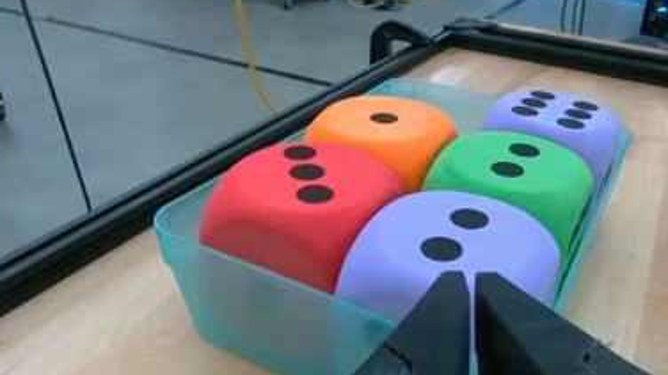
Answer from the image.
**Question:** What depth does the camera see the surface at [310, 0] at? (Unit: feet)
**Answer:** 15.8 feet.

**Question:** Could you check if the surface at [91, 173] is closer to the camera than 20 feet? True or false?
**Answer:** True.

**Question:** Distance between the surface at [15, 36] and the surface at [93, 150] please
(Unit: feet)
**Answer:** 5.9 feet.

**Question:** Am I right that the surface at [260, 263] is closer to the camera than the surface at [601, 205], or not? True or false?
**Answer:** True.

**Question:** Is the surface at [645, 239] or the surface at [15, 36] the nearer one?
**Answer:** The surface at [645, 239].

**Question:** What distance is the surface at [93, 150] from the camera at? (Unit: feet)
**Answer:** 8.2 feet.

